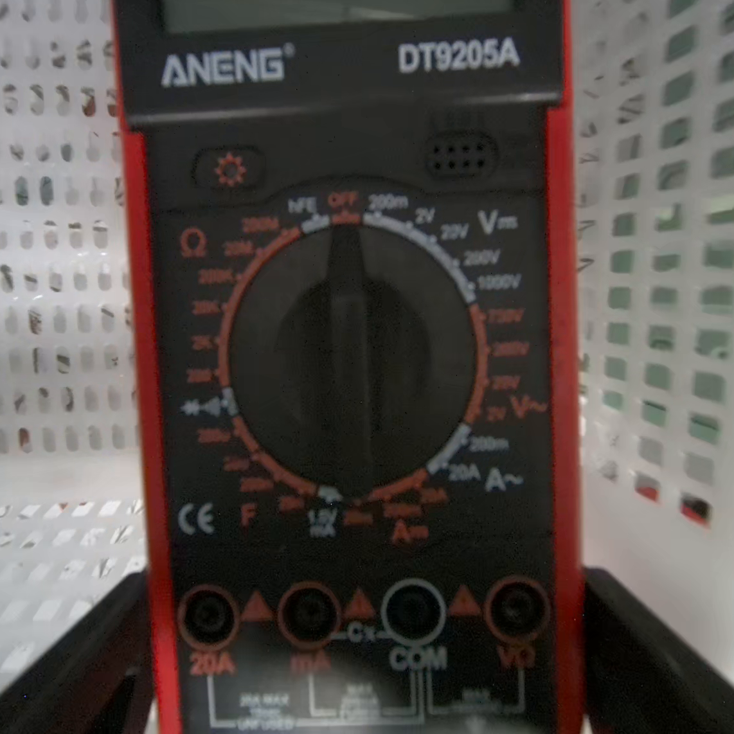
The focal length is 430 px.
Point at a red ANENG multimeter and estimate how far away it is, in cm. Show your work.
Pixel: (346, 130)
Edges: (136, 353), (574, 340)
Span in the image = √((574 - 136)² + (353 - 340)²) = 438 px
Actual span ≈ 7.5 cm
Depth = focal length × actual span / span in the image = 430 × 7.5 / 438 = 7.4 cm
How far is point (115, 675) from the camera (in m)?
0.07
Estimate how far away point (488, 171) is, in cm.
7.5
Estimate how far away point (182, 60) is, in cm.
7.5
